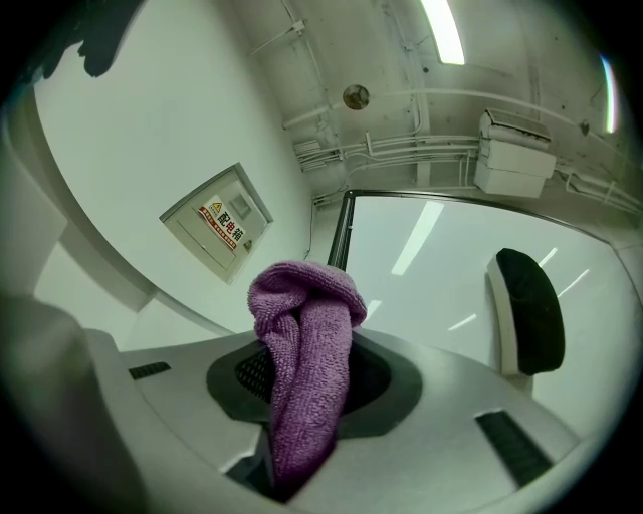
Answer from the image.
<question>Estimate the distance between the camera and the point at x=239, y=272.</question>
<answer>about 0.788 m</answer>
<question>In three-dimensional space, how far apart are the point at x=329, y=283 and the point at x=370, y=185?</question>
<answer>about 1.781 m</answer>
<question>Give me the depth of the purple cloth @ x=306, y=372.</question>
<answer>about 0.056 m</answer>
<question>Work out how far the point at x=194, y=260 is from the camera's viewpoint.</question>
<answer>about 0.554 m</answer>
